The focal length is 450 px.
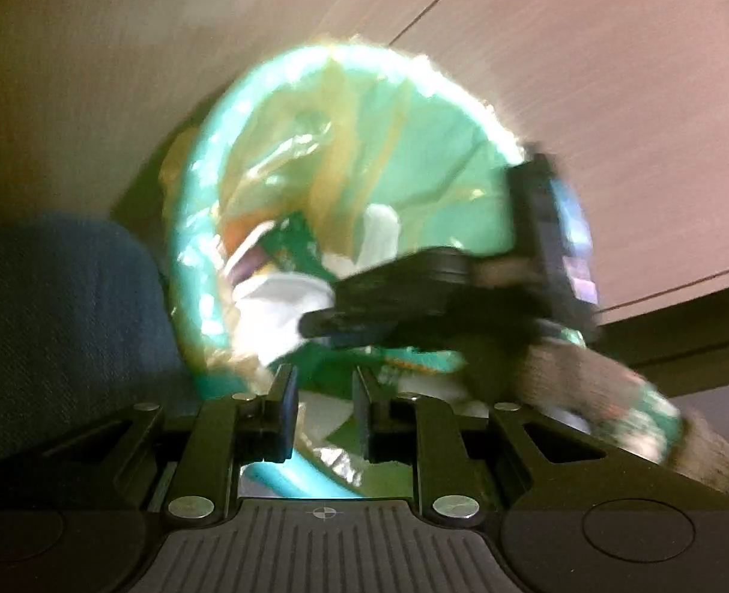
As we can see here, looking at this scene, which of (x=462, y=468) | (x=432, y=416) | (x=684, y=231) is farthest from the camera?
(x=684, y=231)

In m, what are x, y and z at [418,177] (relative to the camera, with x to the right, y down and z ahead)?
(0.040, -0.085, 0.313)

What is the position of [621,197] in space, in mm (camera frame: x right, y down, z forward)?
(211, -76, 316)

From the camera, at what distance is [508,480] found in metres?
0.077

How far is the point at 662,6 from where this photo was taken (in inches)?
7.76

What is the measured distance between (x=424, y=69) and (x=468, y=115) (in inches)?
1.61

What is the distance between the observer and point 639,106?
25.6cm

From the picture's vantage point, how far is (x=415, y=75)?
0.798 feet

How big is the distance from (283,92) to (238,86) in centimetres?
2.6

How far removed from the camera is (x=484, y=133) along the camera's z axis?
0.895ft

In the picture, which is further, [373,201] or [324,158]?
[373,201]

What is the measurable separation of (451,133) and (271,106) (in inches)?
5.13

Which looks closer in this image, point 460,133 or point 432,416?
point 432,416

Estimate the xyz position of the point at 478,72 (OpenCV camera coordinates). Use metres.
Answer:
(0.087, -0.162, 0.293)

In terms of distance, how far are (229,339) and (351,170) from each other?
18.1cm

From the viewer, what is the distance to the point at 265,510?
0.062m

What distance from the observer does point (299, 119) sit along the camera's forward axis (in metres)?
0.233

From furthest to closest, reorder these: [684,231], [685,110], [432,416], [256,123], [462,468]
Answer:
[684,231], [685,110], [256,123], [432,416], [462,468]

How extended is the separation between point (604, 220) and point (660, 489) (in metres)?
0.334

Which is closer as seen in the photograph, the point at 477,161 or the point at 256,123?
the point at 256,123

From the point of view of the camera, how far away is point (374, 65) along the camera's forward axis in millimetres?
225

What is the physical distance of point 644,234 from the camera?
0.327 metres

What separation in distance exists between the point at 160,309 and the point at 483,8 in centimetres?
27.7
